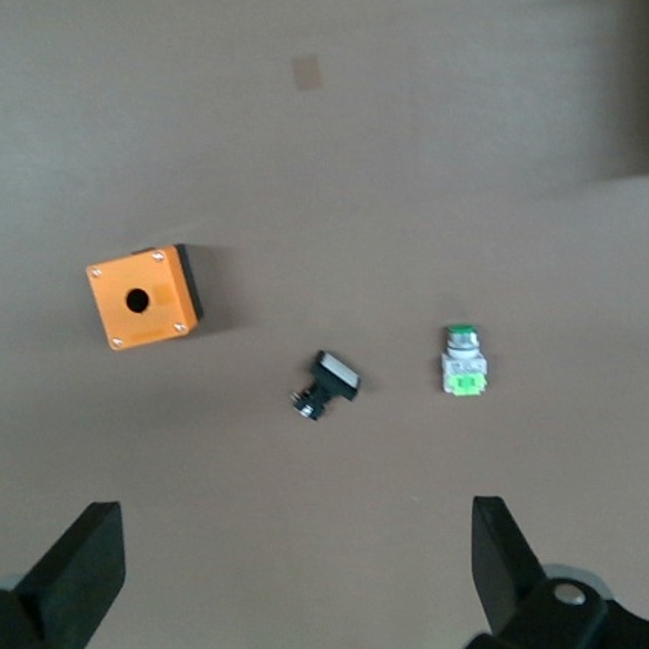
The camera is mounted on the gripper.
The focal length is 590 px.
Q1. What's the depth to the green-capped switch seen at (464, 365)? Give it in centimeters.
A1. 55.4 cm

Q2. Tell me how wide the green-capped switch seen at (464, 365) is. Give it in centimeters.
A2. 4.0 cm

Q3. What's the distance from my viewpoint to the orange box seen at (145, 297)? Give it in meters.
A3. 0.517 m

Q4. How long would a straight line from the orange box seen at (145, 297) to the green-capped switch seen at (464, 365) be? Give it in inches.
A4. 11.7 in

